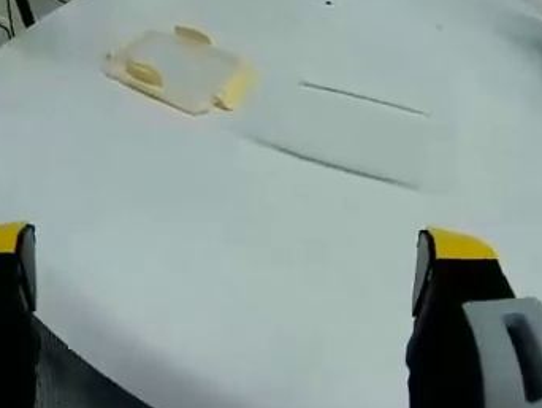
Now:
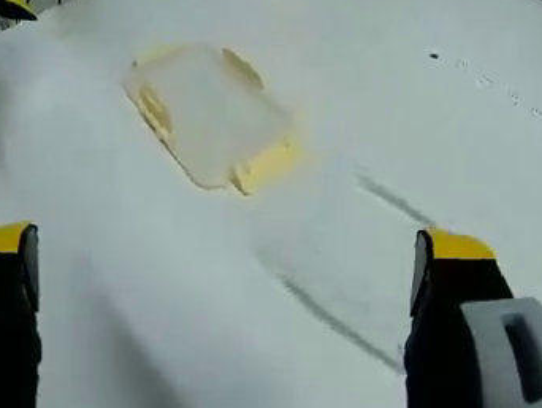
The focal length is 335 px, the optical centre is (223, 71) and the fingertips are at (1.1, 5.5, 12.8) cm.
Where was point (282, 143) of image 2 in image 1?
[241, 73]
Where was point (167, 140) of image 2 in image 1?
[157, 93]
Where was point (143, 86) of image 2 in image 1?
[129, 63]
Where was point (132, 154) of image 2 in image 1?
[130, 113]
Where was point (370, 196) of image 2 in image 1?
[314, 90]
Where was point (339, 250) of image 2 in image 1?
[305, 123]
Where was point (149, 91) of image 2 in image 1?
[137, 64]
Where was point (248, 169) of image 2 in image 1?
[224, 93]
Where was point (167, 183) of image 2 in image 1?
[169, 119]
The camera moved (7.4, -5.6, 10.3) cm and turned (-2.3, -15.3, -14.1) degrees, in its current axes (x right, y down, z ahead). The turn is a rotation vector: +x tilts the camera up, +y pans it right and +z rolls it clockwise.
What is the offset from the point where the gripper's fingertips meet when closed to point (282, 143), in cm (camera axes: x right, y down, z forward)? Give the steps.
Same point in image 1: (241, 73)
Lens distortion: small
Without the rotation = (241, 73) rotated by (2.3, 15.3, 14.1) degrees = (334, 75)
Disparity in y = 75 − 143 = -68 px
Pixels from centre = 75 − 71 = 4 px
Depth = (focal length × move down − pixels from centre × move ahead) / disparity = (335 × (-5.6) − 4 × 10.3) / (-68) = (-1876 − 41.2) / (-68) = -1917.2 / (-68) = 28.2 cm
Right of the camera ≈ 5.1 cm
Down from the camera ≈ 6.3 cm
Offset = (right, down, depth) − fingertips = (5.1, 6.3, 28.2) − (1.1, 5.5, 12.8) = (4.0, 0.8, 15.4) cm
Would the fingertips close on that exact spot? no
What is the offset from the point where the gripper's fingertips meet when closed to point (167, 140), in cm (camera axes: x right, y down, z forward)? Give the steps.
Same point in image 1: (157, 93)
Lens distortion: small
Without the rotation = (157, 93) rotated by (2.3, 15.3, 14.1) degrees = (245, 74)
Disparity in x = 245 − 167 = 78 px
Pixels from centre = 245 − 223 = 22 px
Depth = (focal length × move right − pixels from centre × move ahead) / disparity = (335 × 7.4 − 22 × 10.3) / 78 = (2479 − 226.6) / 78 = 2252.4 / 78 = 28.9 cm
Right of the camera ≈ -5.0 cm
Down from the camera ≈ 6.1 cm
Offset = (right, down, depth) − fingertips = (-5.0, 6.1, 28.9) − (1.1, 5.5, 12.8) = (-6.1, 0.6, 16.1) cm
Would the fingertips close on that exact spot? no
